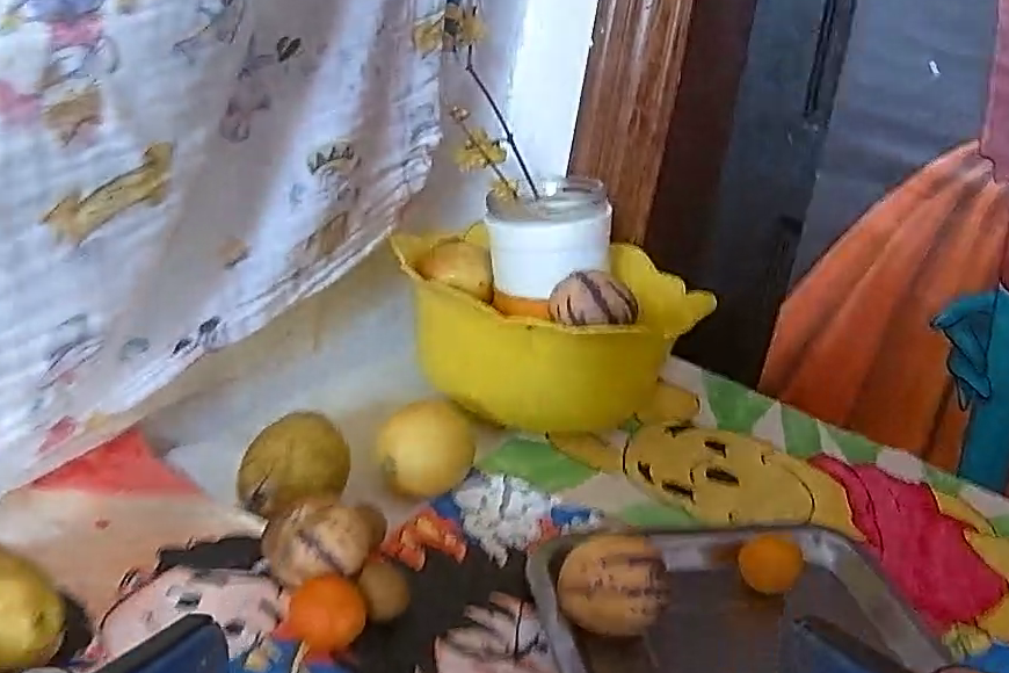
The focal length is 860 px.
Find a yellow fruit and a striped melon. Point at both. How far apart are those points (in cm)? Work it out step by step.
Yellow fruit: at (4, 607), depth: about 28.4 cm
Striped melon: at (612, 581), depth: about 38.1 cm
Difference across the image: about 24.0 cm
Depth difference = 38.1 - 28.4 = 9.7 cm
Total distance = sqrt(difference across the image^2 + depth difference^2) = sqrt(24.0^2 + 9.7^2) = 25.9 cm
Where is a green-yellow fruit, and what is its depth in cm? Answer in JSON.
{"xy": [294, 465], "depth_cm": 41.7}
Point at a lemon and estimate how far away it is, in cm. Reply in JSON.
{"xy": [427, 448], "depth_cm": 46.7}
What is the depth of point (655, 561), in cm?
38.5
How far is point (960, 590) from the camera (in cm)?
48.0
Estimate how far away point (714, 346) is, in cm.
91.7
